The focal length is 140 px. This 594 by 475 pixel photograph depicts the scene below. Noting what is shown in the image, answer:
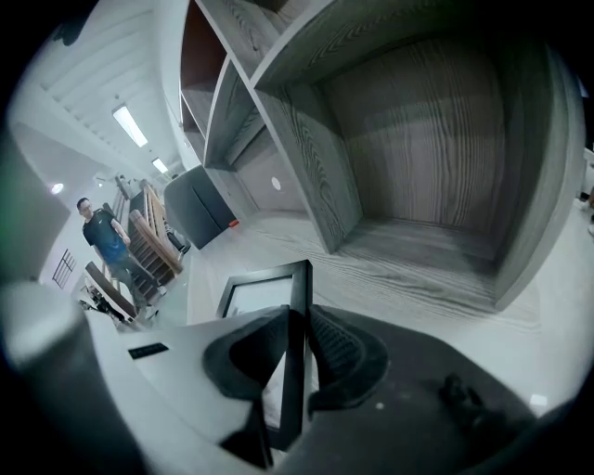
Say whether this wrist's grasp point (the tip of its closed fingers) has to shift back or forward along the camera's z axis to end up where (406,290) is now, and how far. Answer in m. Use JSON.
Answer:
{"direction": "forward", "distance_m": 0.030}

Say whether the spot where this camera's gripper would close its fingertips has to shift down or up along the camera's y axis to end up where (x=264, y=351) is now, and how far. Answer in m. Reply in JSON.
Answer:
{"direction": "down", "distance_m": 0.019}

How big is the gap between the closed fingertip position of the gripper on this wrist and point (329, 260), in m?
0.140

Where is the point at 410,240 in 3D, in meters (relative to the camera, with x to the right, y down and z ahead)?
(0.172, 0.006, 0.186)

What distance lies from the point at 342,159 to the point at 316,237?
0.549 ft

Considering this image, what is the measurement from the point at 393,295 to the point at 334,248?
126 mm

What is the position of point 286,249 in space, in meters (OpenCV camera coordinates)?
(-0.033, 0.028, 0.319)

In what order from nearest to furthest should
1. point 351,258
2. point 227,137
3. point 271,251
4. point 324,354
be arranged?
point 324,354
point 351,258
point 271,251
point 227,137

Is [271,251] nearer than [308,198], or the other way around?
[308,198]

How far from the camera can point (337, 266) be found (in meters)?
0.215

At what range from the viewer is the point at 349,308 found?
15.5 cm

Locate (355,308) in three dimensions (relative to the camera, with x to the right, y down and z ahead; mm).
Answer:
(66, 86, 151)

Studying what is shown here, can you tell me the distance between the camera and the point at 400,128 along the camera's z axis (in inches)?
5.55

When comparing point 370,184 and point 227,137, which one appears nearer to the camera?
point 370,184

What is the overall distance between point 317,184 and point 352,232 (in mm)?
124

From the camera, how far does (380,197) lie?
237mm

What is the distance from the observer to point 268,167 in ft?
1.446

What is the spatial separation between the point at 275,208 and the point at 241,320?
0.570 m

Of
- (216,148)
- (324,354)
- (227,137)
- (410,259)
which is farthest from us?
(216,148)

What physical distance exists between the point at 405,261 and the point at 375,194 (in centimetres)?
13.7

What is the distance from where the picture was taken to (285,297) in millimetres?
125

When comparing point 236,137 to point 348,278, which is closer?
point 348,278

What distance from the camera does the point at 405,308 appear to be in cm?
12.3

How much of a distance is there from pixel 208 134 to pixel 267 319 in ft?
1.433

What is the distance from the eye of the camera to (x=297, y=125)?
0.512 ft

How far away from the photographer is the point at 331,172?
209 millimetres

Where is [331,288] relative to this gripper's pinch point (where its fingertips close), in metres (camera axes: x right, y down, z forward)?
(0.051, 0.019, 0.082)
